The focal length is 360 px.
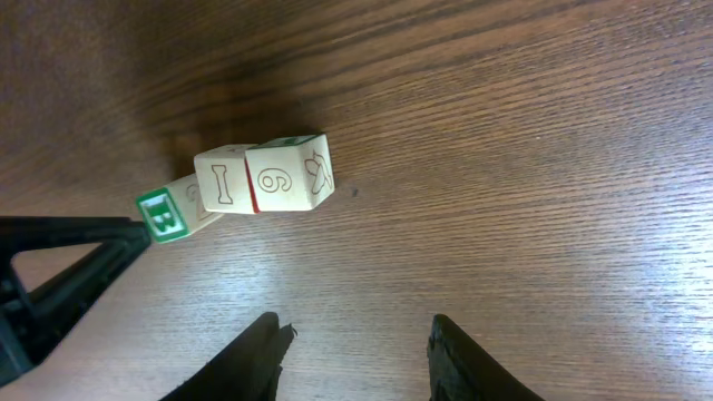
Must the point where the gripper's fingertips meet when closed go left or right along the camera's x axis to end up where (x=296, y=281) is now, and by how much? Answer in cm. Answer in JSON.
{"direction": "left", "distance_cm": 3.5}

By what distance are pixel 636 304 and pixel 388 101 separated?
144 millimetres

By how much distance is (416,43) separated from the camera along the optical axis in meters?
0.15

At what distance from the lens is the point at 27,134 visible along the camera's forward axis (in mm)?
262

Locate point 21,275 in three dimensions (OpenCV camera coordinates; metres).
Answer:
(-0.311, 0.072, 0.336)

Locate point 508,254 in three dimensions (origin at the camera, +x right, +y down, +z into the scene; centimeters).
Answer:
(7.4, 2.6, 17.2)

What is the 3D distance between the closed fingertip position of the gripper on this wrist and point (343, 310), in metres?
0.13

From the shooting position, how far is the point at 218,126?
203 mm

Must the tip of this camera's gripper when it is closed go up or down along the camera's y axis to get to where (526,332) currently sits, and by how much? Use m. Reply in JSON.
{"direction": "down", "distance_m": 0.033}

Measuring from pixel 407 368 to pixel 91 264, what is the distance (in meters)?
0.19

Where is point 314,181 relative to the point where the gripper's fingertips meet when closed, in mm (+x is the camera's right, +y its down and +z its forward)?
(-18, -43, 73)

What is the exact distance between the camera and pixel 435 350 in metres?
0.09

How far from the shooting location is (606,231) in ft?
0.50

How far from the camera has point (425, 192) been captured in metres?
0.17

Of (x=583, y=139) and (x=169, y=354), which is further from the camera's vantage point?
(x=169, y=354)

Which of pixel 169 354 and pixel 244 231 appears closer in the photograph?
pixel 244 231

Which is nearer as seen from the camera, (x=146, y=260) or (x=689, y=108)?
(x=689, y=108)

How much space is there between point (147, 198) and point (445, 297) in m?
0.17

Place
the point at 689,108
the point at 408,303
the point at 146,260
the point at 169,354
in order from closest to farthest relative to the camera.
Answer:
the point at 689,108
the point at 408,303
the point at 146,260
the point at 169,354

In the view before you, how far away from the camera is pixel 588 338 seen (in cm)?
17.3

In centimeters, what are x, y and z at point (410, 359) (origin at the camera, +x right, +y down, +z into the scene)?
(3.4, 9.5, 21.5)

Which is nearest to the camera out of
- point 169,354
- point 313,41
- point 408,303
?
point 313,41

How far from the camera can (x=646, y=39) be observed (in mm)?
128

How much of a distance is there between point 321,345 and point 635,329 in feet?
0.56

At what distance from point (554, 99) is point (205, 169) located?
159 millimetres

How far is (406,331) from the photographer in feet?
0.69

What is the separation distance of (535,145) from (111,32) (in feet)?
0.77
